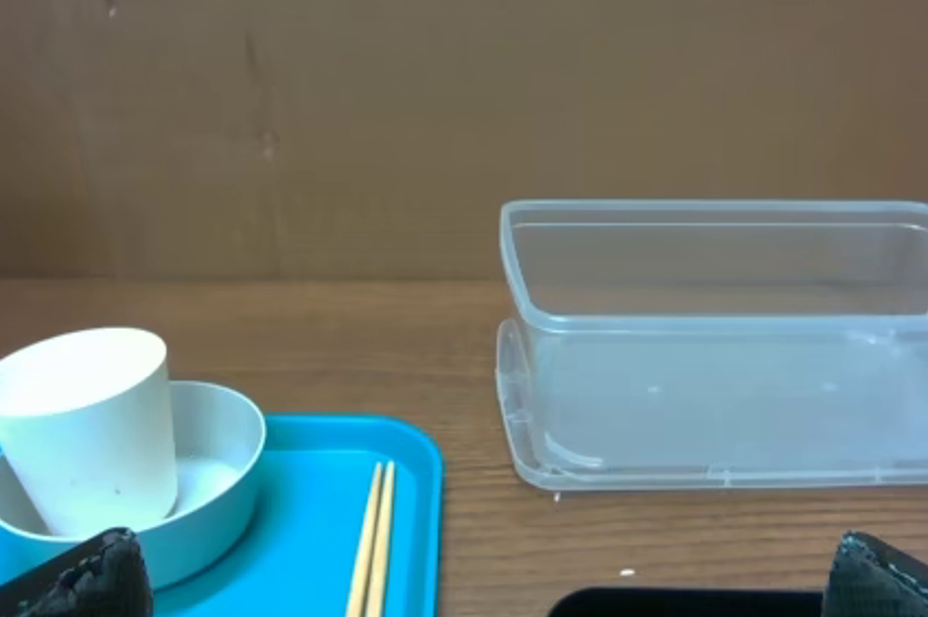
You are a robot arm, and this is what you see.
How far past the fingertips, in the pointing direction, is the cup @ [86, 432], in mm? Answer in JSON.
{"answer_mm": 171}
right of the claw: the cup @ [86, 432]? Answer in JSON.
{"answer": false}
